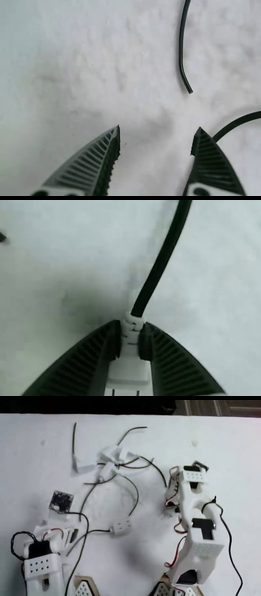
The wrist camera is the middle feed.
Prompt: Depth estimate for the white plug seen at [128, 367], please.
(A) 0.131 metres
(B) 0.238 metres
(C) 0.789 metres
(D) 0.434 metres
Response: A

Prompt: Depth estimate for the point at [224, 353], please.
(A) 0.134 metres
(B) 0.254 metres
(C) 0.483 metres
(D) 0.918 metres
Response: A

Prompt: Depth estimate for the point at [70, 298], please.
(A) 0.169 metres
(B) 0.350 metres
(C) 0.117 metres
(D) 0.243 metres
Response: C

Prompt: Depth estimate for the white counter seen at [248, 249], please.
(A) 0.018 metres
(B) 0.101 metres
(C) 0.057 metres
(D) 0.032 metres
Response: B

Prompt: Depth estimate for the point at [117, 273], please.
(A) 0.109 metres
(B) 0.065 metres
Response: A

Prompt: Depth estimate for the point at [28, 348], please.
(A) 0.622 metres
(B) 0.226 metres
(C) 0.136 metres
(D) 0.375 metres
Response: C

